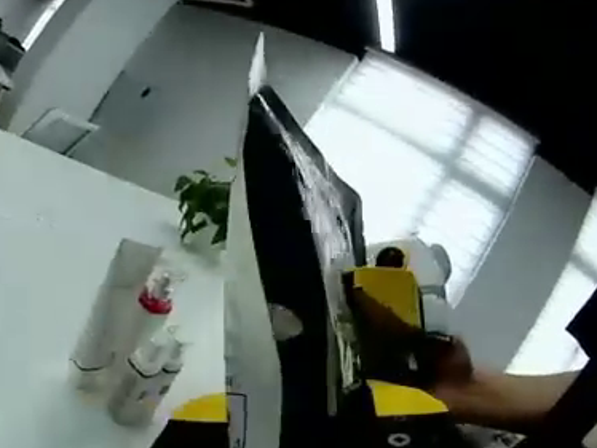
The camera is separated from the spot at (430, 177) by 98.9 inches.
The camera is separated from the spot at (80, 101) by 95.0 inches.
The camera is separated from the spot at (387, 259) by 10.1 inches.
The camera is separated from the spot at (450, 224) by 95.2 inches.
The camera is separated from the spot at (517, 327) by 82.5 inches.
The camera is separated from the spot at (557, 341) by 77.9 inches.
